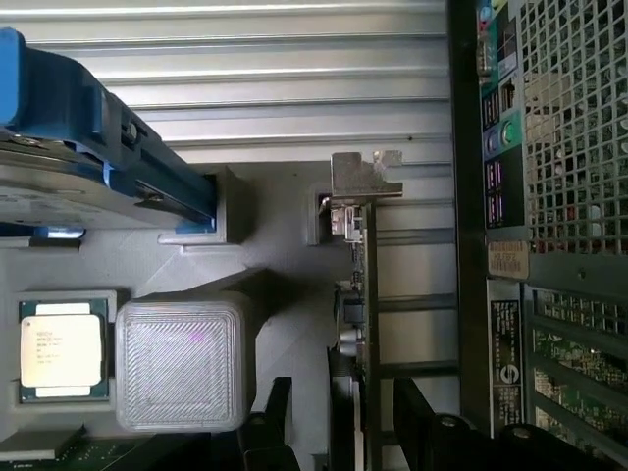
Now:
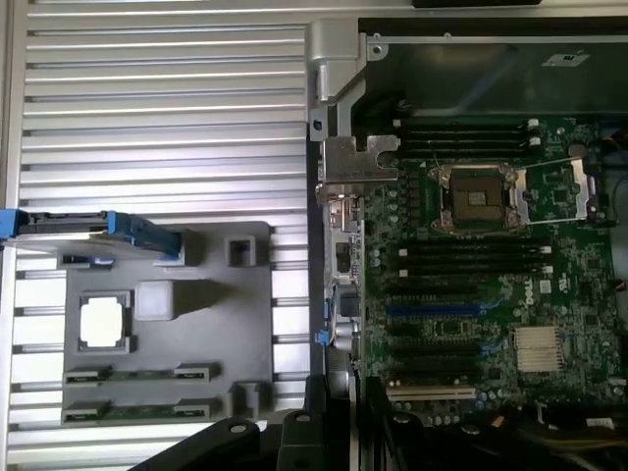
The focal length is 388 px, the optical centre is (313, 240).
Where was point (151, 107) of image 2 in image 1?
out of view
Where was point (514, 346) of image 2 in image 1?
out of view
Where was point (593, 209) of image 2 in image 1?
out of view
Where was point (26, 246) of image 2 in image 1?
out of view
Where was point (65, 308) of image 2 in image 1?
out of view
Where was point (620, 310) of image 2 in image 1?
out of view
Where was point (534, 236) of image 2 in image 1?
out of view
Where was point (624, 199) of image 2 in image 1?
out of view
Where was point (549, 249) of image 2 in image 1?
out of view
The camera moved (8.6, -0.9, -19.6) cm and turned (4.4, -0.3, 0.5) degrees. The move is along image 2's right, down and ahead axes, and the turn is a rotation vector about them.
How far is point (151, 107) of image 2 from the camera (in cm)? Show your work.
In image 1: out of view, so can't triangulate
Depth by eye ≈ 43.9 cm
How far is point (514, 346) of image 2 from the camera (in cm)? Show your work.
In image 1: out of view, so can't triangulate
Depth by eye ≈ 39.3 cm
